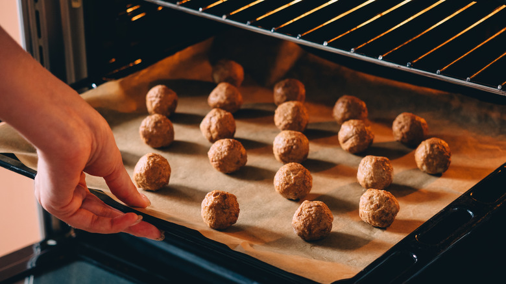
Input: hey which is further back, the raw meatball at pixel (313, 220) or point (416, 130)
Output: Point (416, 130).
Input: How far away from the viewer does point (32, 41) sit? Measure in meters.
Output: 0.796 meters.
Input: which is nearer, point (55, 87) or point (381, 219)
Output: Point (55, 87).
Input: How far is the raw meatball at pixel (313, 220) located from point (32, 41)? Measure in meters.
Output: 0.357 meters.
